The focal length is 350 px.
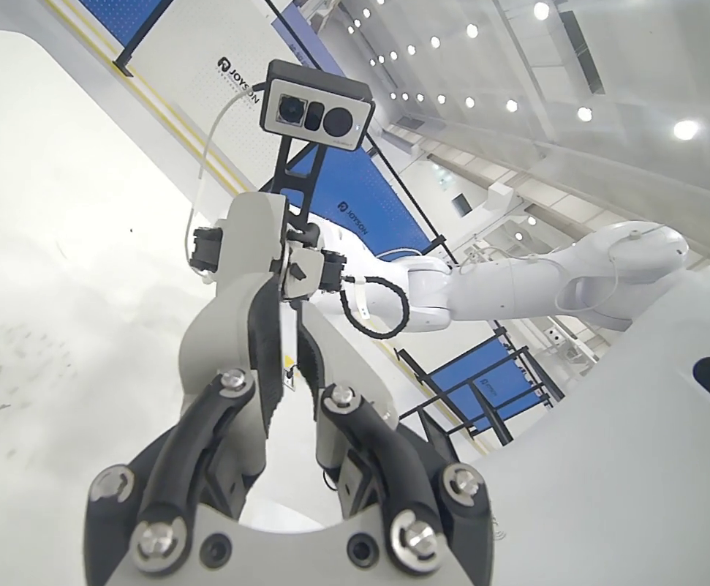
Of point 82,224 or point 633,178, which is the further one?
point 633,178

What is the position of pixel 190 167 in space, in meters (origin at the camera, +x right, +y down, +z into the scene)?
(-1.335, -1.030, 2.716)

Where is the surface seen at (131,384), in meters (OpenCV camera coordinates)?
(-0.205, 0.084, 0.290)

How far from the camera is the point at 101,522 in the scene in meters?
0.056

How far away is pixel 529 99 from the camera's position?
17.999 feet

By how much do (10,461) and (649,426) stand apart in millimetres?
493

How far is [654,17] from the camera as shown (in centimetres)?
365.5

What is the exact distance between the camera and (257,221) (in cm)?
14.2

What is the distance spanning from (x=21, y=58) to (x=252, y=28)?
286.0cm

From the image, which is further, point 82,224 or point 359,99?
point 82,224

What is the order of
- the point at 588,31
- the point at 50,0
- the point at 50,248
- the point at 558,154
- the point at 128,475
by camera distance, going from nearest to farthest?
the point at 128,475, the point at 50,248, the point at 50,0, the point at 588,31, the point at 558,154

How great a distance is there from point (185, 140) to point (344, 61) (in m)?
4.437

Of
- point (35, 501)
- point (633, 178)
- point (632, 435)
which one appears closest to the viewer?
point (35, 501)

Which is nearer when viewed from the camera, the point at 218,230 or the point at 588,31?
the point at 218,230

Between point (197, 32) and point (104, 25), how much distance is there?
748 mm

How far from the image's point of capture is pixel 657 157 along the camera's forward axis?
4607 mm

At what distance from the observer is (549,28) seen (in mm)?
4593

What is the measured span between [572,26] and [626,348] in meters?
5.673

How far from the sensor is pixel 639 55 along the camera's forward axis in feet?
13.274

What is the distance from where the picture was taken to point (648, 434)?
0.320 metres

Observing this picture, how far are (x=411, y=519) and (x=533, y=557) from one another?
36.4cm

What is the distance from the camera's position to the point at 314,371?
10.3 centimetres

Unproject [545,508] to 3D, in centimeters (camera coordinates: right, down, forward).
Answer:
(18.0, 20.3, 33.9)
